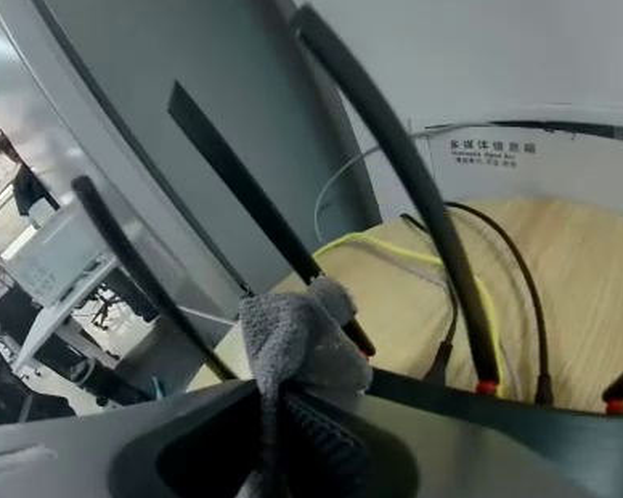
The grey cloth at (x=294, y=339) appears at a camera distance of 0.10 metres.
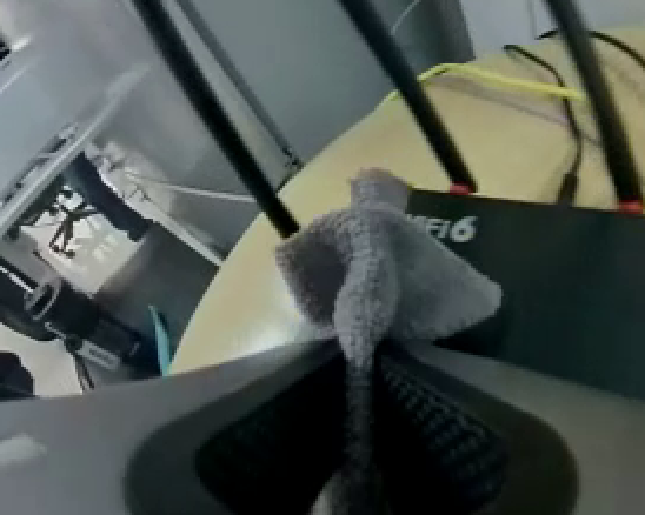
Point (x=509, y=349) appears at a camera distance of 0.12 metres.
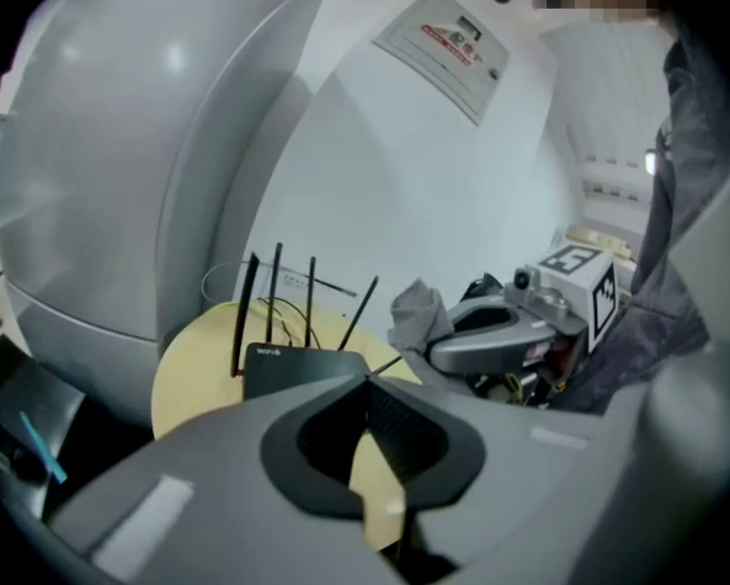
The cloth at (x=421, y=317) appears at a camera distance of 0.13 metres.
